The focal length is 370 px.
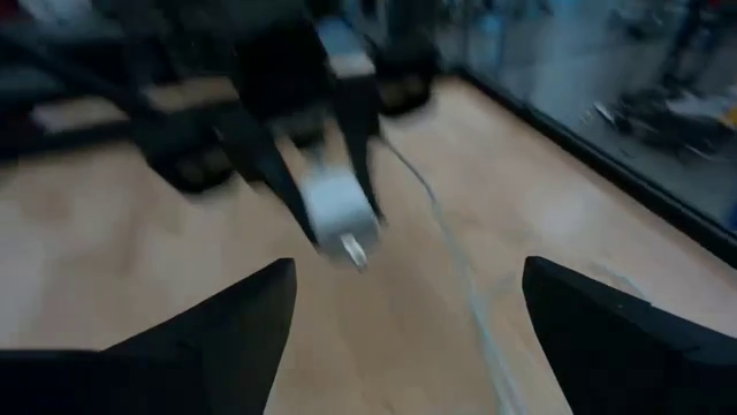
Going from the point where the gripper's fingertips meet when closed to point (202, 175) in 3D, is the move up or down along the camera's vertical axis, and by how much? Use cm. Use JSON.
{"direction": "up", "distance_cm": 4.0}

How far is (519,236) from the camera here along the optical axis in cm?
37.6

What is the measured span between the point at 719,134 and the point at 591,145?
2.31 metres

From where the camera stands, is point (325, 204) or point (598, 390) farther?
point (325, 204)

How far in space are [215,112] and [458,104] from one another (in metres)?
0.47

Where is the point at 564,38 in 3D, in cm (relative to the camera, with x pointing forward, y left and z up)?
(354.1, -185.1, 163.5)

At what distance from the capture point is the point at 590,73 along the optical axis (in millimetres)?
2942

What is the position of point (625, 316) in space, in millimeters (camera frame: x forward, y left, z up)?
(68, -47, -20)

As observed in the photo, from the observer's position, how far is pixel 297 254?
0.38 metres

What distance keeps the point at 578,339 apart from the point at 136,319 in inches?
14.24

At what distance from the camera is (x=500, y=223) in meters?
0.39

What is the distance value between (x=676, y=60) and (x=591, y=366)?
315.8 cm

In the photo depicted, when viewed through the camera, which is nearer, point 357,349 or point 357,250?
point 357,250

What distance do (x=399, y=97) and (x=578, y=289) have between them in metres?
0.21

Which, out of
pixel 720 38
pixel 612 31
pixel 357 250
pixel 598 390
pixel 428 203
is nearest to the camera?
pixel 598 390

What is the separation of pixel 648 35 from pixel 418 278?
14.220 ft

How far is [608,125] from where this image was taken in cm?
244.2

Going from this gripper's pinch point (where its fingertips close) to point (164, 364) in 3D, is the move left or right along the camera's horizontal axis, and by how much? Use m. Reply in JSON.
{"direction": "left", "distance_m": 0.039}

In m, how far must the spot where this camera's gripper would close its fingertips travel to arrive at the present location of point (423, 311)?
0.22

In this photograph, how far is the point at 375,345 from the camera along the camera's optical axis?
29.4 cm

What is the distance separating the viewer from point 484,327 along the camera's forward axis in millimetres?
300

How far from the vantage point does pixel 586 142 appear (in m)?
0.48

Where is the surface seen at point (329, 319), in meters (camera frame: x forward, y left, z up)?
(0.315, 0.035, -0.093)

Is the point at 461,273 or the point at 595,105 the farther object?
the point at 595,105

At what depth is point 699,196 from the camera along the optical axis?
184.6 centimetres

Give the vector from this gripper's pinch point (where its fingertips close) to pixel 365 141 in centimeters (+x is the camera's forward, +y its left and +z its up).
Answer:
(11.8, 1.4, 6.0)

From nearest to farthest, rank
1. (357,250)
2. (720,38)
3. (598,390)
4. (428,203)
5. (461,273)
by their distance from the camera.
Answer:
(598,390) < (357,250) < (461,273) < (428,203) < (720,38)
